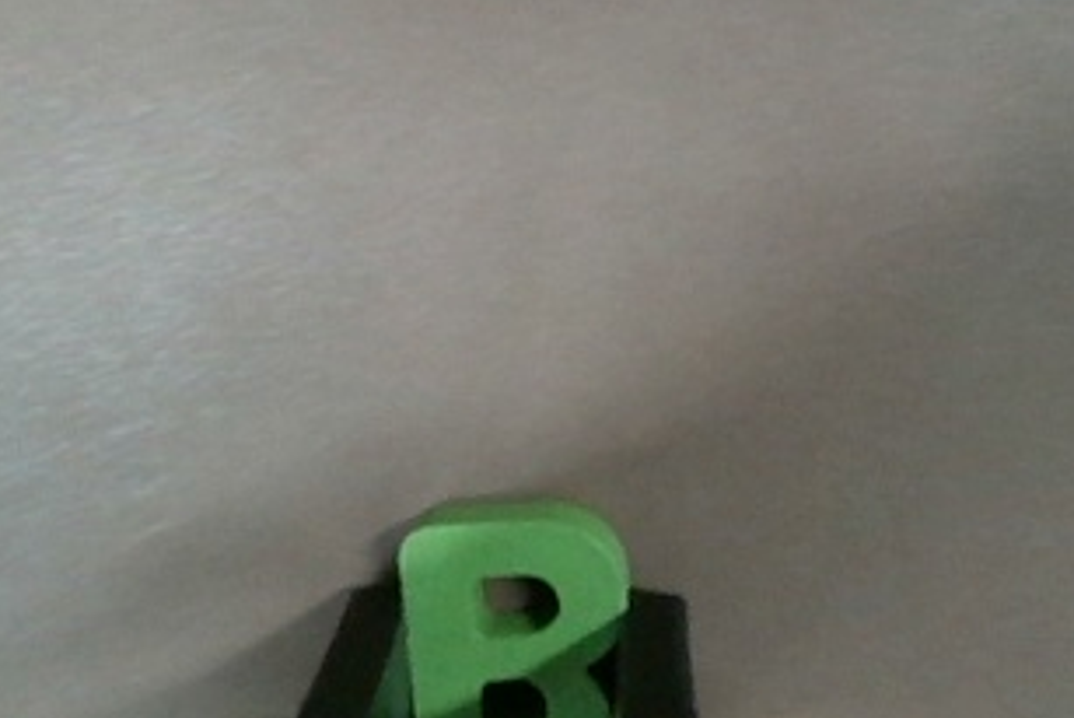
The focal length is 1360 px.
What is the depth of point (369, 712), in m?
0.136
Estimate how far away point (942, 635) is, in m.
0.160
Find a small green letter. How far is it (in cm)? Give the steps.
Pixel: (512, 586)
Edge pixels: (407, 644), (610, 644)
Apparent size = 610 - 407 = 203 px
Real size: about 2.2 cm
Depth = focal length * real size / apparent size = 1360 * 2.2 / 203 = 14.7 cm
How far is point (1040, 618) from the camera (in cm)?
16.0
